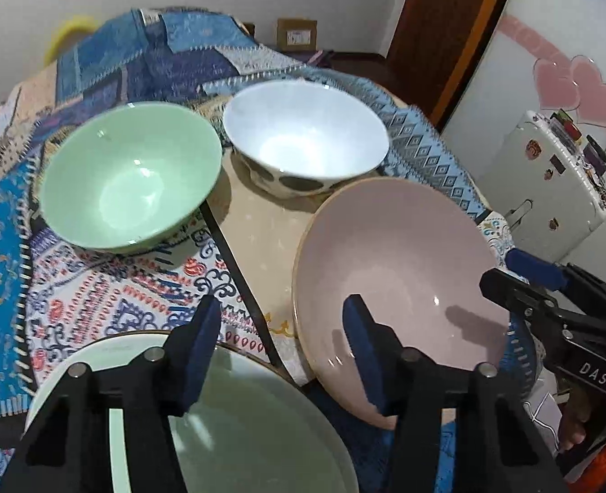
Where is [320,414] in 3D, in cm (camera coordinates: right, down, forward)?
(1.0, 8.5, 12.1)

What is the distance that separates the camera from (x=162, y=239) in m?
0.167

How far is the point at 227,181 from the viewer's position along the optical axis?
0.218 m

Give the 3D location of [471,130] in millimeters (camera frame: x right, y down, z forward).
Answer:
(757, -496, 980)

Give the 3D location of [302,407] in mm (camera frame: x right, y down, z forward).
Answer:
(1, 81, 122)

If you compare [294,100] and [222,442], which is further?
[294,100]

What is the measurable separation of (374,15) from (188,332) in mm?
2263

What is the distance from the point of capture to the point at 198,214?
0.195 meters

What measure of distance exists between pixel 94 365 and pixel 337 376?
0.420ft

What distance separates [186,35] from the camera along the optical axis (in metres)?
0.429

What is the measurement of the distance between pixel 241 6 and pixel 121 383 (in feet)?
5.460

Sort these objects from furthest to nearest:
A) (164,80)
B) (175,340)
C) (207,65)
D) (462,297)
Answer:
1. (207,65)
2. (164,80)
3. (462,297)
4. (175,340)

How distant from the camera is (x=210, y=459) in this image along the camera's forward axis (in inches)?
4.33

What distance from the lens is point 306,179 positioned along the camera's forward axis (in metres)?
0.188

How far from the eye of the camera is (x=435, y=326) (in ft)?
0.592

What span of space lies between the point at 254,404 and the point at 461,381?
0.325 feet

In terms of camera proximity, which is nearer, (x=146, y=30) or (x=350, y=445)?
(x=350, y=445)

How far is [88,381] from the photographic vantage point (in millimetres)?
54

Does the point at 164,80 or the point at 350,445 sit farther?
the point at 164,80

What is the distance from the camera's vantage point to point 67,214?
14.2cm

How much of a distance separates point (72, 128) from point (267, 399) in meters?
0.330

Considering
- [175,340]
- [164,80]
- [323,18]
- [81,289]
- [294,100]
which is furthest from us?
[323,18]

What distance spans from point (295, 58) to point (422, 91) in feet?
3.387
